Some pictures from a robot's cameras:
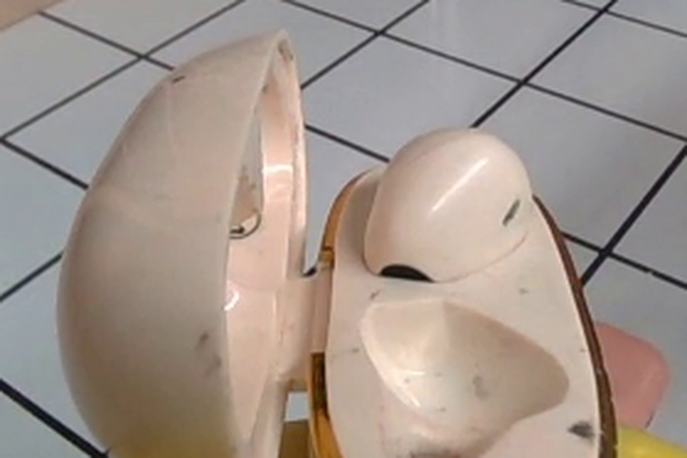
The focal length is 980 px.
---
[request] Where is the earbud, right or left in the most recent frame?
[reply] right
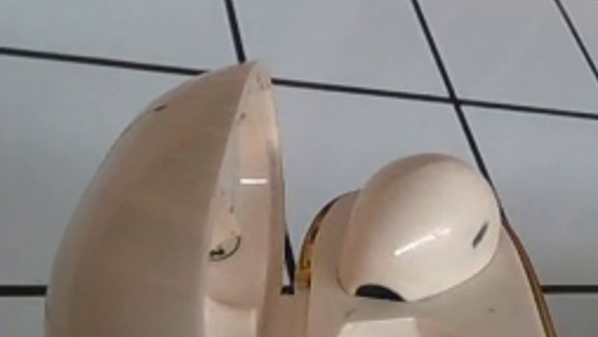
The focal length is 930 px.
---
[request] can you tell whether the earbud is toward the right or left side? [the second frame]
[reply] right
